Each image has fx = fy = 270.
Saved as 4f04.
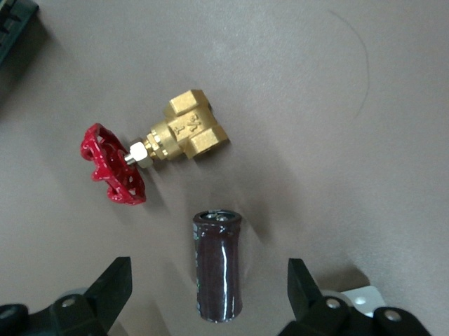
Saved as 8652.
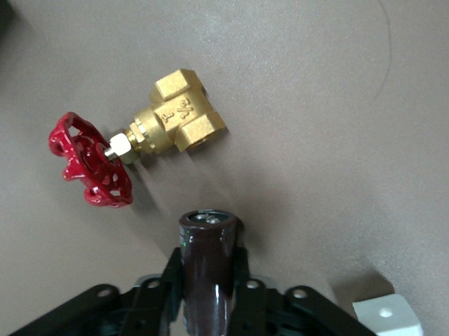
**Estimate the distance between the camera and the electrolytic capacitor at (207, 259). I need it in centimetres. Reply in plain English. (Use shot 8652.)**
Judging by eye, the electrolytic capacitor at (207, 259) is 12.9 centimetres from the camera.

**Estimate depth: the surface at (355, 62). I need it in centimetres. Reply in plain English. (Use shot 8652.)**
The camera is separated from the surface at (355, 62) by 13.6 centimetres.

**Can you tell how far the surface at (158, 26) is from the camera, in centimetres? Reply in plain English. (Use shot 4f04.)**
Seen from the camera, the surface at (158, 26) lies at a depth of 17.1 centimetres.

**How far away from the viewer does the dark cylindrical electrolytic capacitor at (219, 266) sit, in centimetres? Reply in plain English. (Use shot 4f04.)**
The dark cylindrical electrolytic capacitor at (219, 266) appears at a camera distance of 15.7 centimetres.

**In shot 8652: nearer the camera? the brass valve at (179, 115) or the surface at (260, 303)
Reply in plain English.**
Between the brass valve at (179, 115) and the surface at (260, 303), the one closer to the camera is the surface at (260, 303).

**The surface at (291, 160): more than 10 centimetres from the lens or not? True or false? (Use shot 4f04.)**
true

